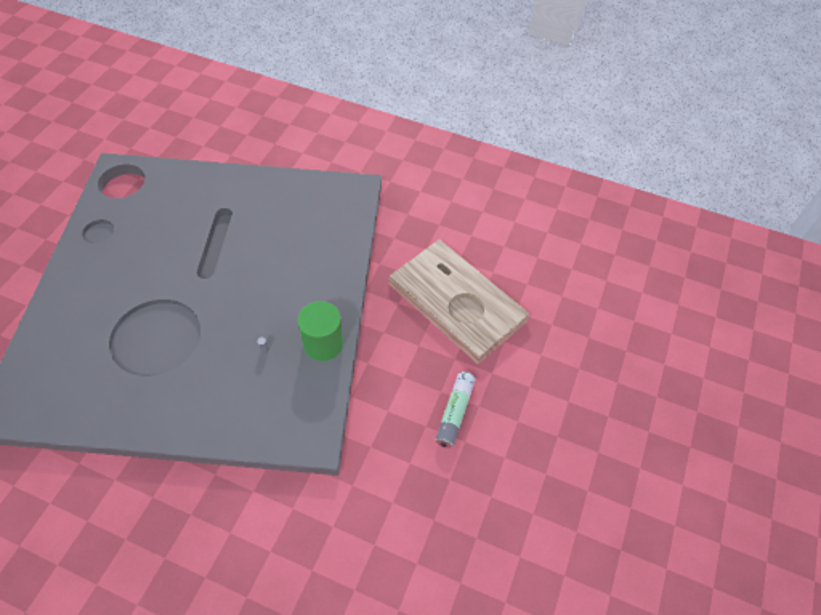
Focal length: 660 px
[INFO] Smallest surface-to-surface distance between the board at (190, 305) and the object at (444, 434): 50 mm
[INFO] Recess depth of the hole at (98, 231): 4 mm
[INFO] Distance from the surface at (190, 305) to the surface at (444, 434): 173 mm
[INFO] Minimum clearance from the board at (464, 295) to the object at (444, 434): 13 mm
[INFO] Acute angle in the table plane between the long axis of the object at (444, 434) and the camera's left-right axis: 71°
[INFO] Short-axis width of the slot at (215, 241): 11 mm
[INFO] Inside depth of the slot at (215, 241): 7 mm
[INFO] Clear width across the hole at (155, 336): 52 mm
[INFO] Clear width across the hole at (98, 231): 20 mm
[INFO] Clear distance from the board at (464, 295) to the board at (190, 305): 14 mm
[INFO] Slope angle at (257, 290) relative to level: 0°
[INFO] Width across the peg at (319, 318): 24 mm
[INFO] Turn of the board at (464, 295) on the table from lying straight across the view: 47°
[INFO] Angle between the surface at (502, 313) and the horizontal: 0°
